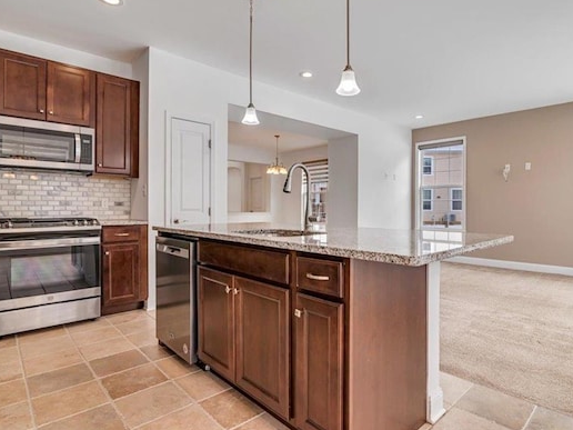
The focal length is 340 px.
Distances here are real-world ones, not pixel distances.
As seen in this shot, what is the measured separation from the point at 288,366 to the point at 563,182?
5509 mm

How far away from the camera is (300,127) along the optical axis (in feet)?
17.4

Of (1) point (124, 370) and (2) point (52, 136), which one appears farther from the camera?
(2) point (52, 136)

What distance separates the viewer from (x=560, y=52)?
3.33 m

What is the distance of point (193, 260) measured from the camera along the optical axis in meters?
2.16

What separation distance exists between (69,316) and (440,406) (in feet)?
9.93

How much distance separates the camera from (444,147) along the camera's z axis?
21.2 feet

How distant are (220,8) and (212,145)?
58.7 inches

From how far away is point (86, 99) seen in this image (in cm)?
342

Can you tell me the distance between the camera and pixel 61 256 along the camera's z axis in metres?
3.09

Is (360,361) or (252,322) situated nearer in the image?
(360,361)

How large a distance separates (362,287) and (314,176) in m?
7.73

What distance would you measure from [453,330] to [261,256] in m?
2.07

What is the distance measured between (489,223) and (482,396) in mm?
4700

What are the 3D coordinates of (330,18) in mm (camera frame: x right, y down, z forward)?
(381, -1686, 2876)

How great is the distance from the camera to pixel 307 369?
1432 mm

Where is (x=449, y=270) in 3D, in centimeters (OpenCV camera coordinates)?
(269, 91, 549)

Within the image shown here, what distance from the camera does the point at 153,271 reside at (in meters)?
3.59

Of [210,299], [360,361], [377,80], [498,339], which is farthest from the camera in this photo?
[377,80]

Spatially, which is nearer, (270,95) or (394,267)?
(394,267)

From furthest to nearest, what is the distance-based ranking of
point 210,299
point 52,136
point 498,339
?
1. point 52,136
2. point 498,339
3. point 210,299

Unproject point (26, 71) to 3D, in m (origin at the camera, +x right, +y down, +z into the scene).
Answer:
(-2.28, -1.27, 3.16)

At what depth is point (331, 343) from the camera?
1.31m
